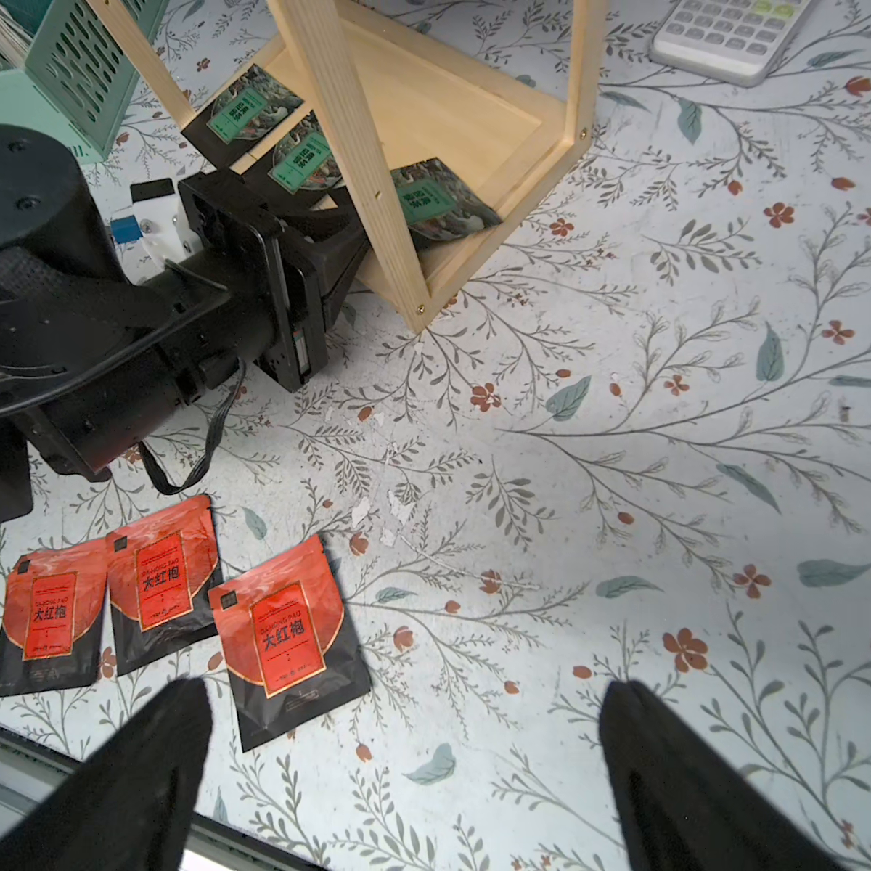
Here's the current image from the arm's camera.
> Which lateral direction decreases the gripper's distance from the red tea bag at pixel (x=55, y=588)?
Left.
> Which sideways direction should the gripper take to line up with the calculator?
Right.
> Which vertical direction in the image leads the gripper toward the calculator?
Up.
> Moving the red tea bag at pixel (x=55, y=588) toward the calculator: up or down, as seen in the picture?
Up.
